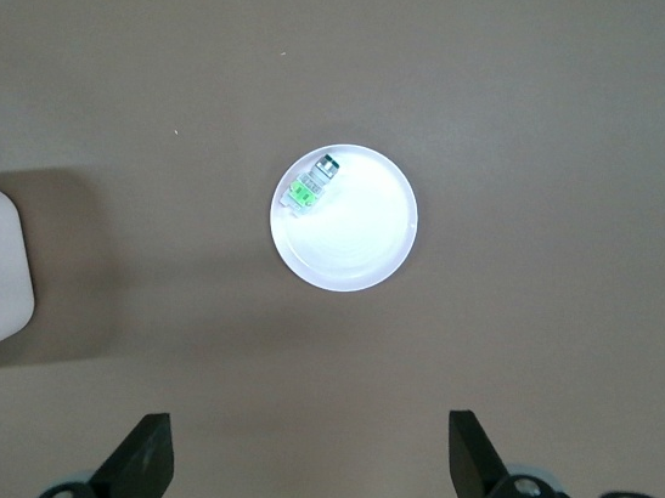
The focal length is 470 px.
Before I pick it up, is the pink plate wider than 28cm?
nope

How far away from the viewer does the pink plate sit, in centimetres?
60.3cm

